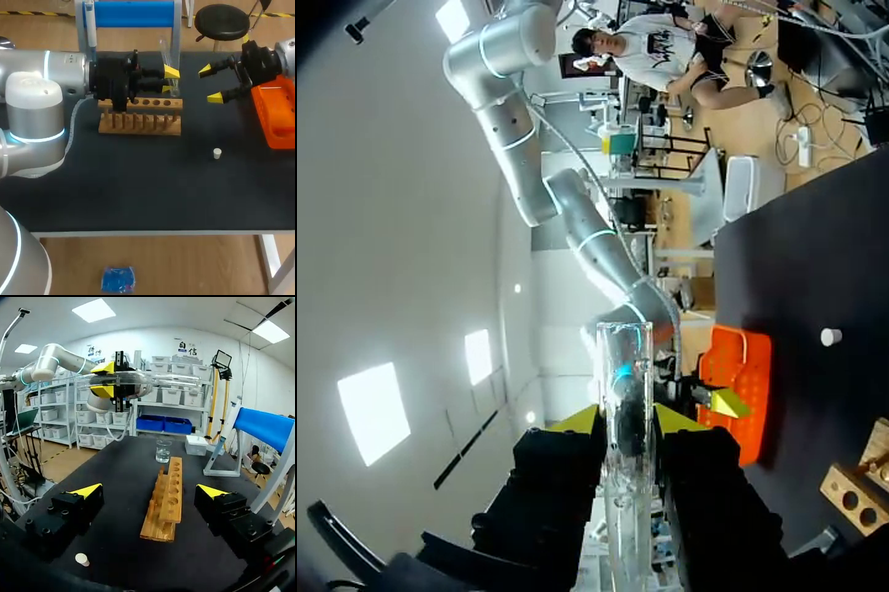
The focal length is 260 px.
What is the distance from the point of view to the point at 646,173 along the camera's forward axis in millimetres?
3756

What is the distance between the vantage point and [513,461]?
3.39 m

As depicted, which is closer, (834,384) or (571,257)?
(834,384)

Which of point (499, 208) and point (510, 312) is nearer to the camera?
point (499, 208)

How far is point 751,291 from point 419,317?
2.38 m

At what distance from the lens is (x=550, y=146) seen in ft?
17.64

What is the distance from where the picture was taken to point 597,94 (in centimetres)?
381.2

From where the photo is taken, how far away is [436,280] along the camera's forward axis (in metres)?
2.24

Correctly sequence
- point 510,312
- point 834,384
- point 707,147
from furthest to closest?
point 510,312, point 707,147, point 834,384

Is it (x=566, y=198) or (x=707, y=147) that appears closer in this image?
(x=566, y=198)

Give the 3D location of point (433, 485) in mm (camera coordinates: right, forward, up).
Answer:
(-1469, 1510, -1589)

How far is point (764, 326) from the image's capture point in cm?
40.0

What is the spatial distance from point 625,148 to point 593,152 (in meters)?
3.51

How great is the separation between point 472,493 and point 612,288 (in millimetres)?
3014

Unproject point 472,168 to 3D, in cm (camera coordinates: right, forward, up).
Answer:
(-156.6, 280.0, 161.8)

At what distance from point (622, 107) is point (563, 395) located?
17.630ft

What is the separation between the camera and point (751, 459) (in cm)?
36.3

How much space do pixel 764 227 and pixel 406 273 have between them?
2.32 meters

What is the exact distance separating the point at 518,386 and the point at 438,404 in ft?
6.98

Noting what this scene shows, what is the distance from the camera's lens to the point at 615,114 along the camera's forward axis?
12.844 ft

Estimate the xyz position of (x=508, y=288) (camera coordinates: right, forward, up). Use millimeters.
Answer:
(-1346, 4021, 135)

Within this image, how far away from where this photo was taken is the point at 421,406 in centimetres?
175.4

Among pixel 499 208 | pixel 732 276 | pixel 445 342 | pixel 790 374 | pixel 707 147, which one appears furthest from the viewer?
pixel 499 208
